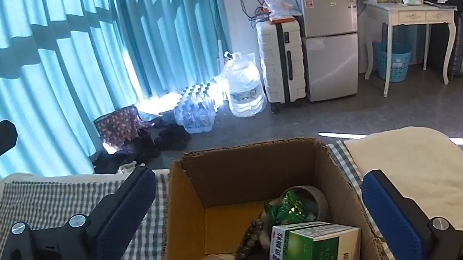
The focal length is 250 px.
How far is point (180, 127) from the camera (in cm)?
167.6
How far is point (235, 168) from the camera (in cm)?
37.8
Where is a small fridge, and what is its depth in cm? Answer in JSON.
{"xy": [328, 19], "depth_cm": 156.4}
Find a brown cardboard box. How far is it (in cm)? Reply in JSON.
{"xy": [219, 189], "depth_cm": 40.3}
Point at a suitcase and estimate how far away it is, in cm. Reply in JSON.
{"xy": [279, 41], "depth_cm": 159.6}
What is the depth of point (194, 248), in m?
0.309
